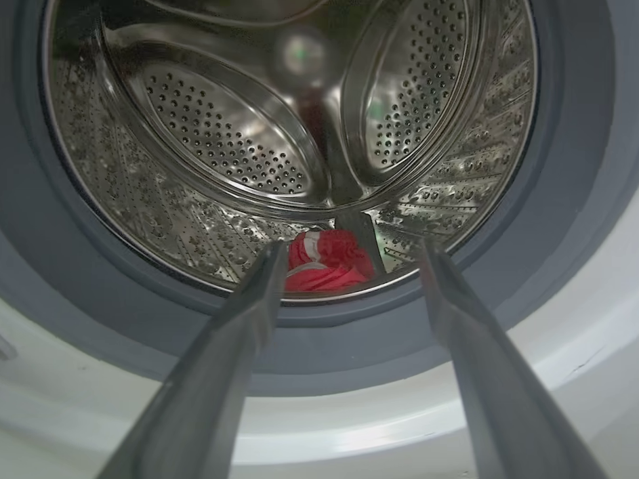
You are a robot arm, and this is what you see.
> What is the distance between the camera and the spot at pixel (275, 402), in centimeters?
28.0 centimeters
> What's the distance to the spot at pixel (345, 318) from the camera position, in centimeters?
30.0 centimeters
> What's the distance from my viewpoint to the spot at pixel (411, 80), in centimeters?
49.8 centimeters
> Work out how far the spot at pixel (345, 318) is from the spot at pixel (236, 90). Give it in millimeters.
372 millimeters
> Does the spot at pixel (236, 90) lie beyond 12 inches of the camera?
yes
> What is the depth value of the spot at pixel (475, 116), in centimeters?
47.7 centimeters
